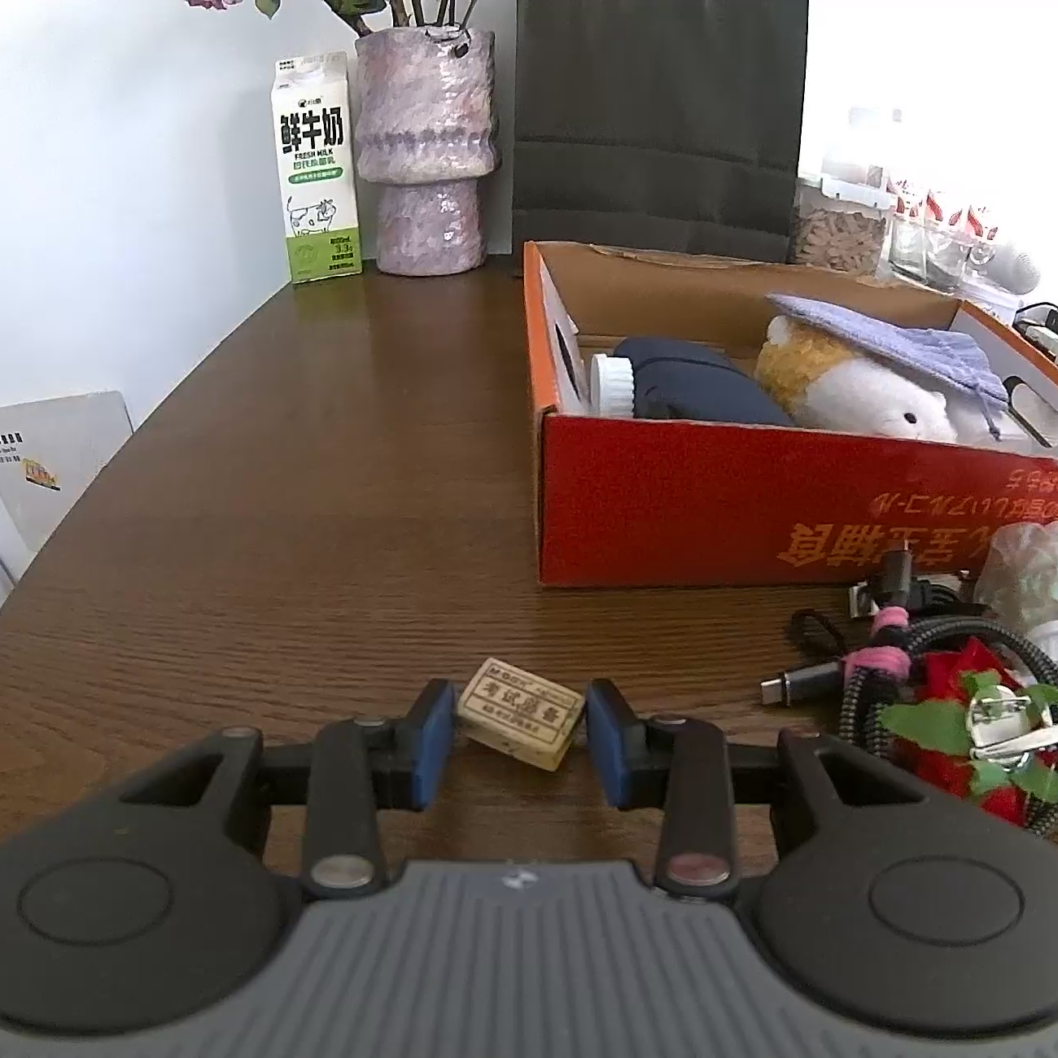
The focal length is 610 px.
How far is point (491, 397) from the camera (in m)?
0.335
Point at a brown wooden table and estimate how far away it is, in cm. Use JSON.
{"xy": [285, 504], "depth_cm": 26.1}
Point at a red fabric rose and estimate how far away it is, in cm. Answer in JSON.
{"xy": [968, 749], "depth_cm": 12.4}
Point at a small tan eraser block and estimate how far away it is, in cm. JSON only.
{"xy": [525, 723], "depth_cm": 15.6}
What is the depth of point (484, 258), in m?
0.549
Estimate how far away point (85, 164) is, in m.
0.501
